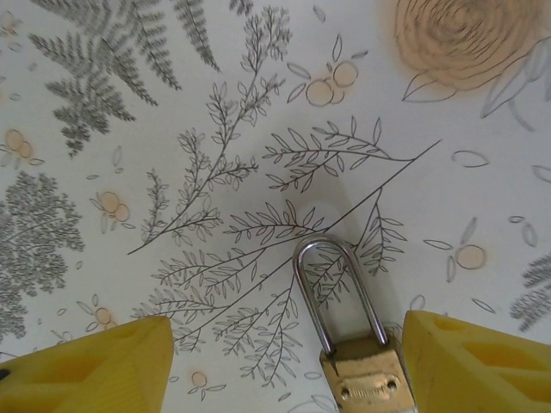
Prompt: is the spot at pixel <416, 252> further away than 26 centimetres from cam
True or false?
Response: False.

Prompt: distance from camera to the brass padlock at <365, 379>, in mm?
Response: 124 millimetres.

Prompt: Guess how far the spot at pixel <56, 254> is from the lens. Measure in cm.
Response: 17 centimetres.

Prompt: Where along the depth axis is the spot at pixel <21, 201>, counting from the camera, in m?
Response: 0.17 metres.

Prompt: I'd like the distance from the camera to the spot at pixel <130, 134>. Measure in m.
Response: 0.14 metres.

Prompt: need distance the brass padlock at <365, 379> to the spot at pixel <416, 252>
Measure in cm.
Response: 5 centimetres.

